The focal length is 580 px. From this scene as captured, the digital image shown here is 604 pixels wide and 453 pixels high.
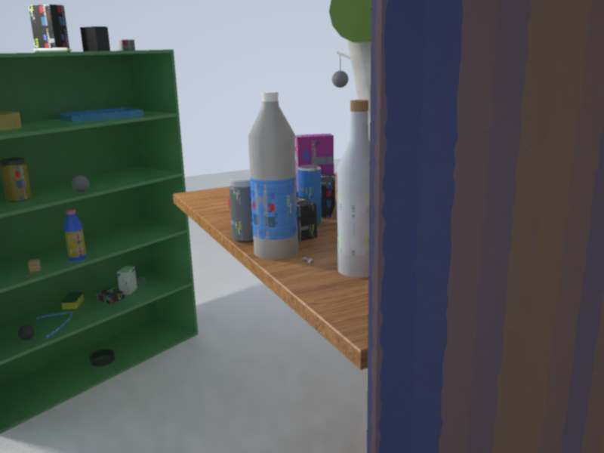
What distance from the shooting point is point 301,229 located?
3.946ft

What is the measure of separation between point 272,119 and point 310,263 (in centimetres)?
27.2

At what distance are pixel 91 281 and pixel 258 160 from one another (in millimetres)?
1585

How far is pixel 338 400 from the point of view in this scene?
6.665 ft

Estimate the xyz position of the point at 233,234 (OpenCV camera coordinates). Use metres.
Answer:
(-0.143, 0.017, 1.210)

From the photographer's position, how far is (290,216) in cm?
109.5

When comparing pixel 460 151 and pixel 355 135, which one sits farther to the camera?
pixel 355 135

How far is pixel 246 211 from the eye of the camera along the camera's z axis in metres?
1.183

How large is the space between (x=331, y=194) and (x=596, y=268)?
65.5cm

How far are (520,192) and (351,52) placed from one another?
0.463 meters

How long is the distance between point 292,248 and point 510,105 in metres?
0.532

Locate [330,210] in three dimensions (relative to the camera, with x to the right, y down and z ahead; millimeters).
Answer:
(67, -38, 1364)

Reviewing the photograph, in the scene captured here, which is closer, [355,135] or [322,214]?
[355,135]

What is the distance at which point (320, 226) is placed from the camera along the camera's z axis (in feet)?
4.273

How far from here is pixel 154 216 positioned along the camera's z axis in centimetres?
250.2

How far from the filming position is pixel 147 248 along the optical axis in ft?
8.465

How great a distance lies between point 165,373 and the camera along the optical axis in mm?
2232

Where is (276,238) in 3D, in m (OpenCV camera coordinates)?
(-0.048, 0.024, 1.096)

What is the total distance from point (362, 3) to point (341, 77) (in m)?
0.529

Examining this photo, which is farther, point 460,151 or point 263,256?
point 263,256

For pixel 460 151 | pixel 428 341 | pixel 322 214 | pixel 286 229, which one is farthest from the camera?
pixel 322 214

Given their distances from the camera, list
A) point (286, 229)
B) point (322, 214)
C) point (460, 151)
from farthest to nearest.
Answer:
point (322, 214) > point (286, 229) > point (460, 151)

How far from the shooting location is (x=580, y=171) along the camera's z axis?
0.785 meters
